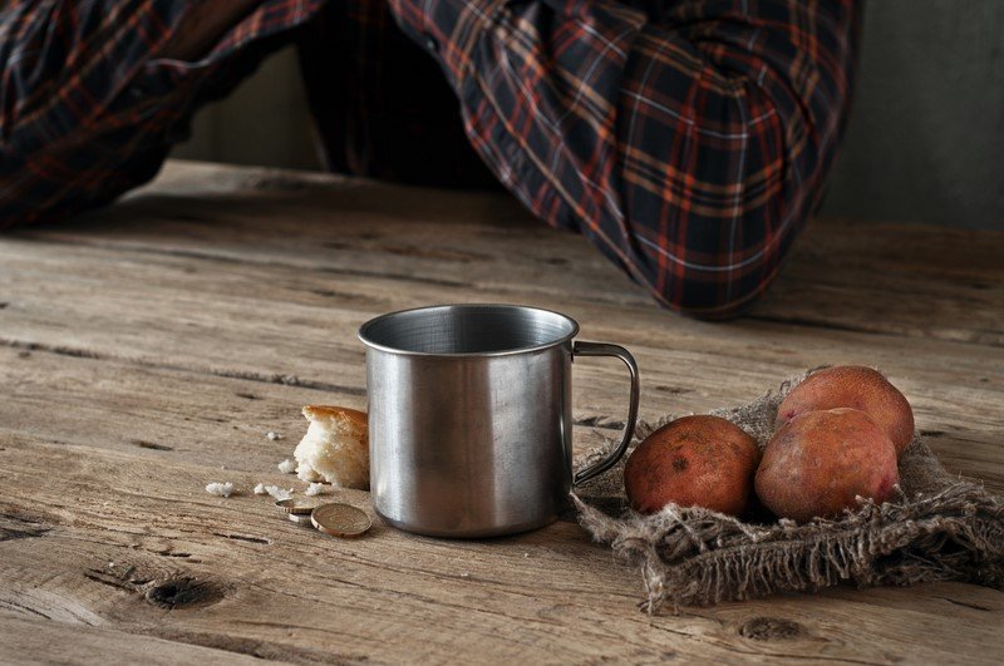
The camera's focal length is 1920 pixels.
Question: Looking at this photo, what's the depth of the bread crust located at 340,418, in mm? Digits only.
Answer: 810

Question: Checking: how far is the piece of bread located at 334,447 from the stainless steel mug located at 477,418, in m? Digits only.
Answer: 0.106

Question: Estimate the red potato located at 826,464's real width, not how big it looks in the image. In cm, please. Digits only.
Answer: 5.3

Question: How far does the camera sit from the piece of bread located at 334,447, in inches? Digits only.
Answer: 31.9

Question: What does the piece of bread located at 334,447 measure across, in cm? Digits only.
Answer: 3.2

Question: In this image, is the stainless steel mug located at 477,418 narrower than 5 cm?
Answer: nope

